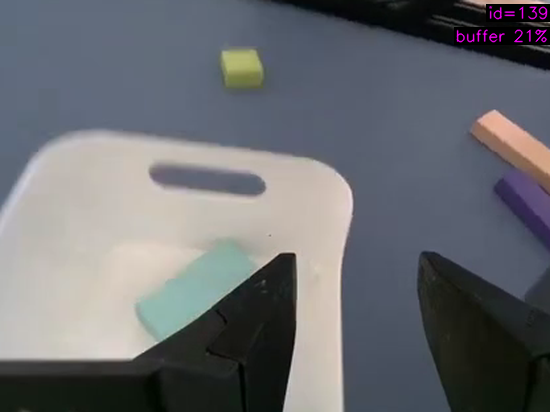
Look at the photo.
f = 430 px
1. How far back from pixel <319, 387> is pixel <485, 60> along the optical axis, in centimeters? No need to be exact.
20
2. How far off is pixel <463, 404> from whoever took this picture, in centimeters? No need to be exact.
8
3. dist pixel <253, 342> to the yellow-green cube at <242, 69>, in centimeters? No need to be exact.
31
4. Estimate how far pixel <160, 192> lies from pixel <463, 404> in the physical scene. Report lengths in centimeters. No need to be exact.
18
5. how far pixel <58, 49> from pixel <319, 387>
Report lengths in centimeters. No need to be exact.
33
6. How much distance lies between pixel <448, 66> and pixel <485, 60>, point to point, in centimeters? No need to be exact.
5
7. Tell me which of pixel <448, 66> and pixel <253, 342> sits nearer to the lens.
pixel <253, 342>
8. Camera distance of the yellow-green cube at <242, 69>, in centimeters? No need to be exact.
35
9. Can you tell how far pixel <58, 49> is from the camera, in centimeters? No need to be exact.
36
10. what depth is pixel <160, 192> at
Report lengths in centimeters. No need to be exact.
22
